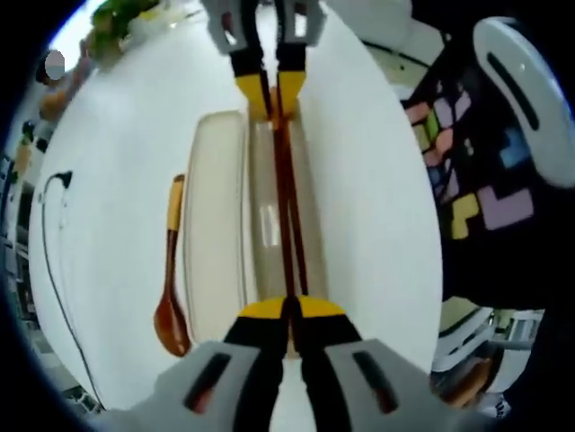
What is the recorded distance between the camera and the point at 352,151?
0.18 metres

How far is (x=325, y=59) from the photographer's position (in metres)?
0.22

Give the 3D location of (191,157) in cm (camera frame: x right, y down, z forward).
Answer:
(-10.4, -5.9, 16.9)

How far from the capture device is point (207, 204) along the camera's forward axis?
160 millimetres

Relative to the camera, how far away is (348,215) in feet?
0.54

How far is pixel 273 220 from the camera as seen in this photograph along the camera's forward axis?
0.16 meters

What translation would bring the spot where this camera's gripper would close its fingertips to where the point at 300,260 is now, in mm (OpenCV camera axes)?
(9, -13, 26)

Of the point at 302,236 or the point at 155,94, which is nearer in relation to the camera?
the point at 302,236

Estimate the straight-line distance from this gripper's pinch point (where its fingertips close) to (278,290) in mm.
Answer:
25

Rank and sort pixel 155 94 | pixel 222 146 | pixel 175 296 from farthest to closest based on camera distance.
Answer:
pixel 155 94, pixel 222 146, pixel 175 296

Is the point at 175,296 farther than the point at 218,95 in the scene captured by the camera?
No

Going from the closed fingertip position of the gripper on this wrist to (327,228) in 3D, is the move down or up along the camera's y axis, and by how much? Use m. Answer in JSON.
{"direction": "up", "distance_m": 0.039}

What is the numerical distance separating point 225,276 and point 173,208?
0.08 meters

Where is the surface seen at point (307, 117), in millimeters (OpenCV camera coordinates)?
(17, -106, 187)

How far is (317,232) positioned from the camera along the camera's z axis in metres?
0.16

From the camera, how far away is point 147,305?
0.13m

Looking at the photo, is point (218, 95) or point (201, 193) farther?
point (218, 95)

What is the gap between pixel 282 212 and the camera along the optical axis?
0.503 ft

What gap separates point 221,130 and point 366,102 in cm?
18.3

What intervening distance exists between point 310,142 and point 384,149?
84 millimetres

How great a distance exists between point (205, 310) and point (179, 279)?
3.7 centimetres

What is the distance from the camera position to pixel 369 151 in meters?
0.18

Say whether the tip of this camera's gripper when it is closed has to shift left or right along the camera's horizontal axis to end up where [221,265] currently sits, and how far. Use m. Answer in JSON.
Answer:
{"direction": "left", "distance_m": 0.058}

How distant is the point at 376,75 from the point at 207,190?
0.30 meters

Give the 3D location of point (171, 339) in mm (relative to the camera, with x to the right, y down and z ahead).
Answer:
(-114, 117, 119)

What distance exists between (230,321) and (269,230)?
88 millimetres

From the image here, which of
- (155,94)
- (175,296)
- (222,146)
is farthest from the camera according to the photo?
(155,94)
